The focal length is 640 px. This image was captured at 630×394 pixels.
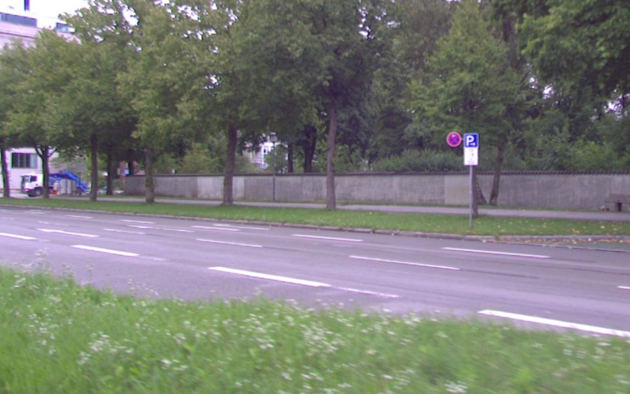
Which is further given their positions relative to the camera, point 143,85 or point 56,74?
point 56,74

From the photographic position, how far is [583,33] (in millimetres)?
15663

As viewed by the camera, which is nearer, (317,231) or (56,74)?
(317,231)

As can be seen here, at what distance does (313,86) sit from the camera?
25.7 m

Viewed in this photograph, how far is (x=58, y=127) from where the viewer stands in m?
38.0

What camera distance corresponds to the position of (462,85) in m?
21.3

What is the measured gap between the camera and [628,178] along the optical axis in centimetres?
2843

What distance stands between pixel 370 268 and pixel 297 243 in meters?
5.99

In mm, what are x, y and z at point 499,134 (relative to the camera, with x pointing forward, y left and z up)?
(21790, -6527, 2128)

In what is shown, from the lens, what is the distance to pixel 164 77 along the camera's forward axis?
31.4 metres

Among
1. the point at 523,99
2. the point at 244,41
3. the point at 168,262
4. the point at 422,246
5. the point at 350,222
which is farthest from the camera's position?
the point at 244,41

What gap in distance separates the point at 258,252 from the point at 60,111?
28.8 meters

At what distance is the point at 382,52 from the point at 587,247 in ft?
41.9

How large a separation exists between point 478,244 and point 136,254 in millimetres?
8682

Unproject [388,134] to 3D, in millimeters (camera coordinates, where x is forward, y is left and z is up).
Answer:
(62518, -7369, 6073)

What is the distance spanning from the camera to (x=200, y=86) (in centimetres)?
3012

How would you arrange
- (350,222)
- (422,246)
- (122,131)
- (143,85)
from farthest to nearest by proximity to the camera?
(122,131) > (143,85) > (350,222) > (422,246)

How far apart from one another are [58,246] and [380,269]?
9152 millimetres

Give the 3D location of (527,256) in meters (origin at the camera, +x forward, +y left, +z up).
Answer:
(13.61, -4.69, -1.29)

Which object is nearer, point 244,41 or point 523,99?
point 523,99

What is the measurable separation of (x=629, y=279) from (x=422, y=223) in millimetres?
12499

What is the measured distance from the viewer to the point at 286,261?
41.9ft

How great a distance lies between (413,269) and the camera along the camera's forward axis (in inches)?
442
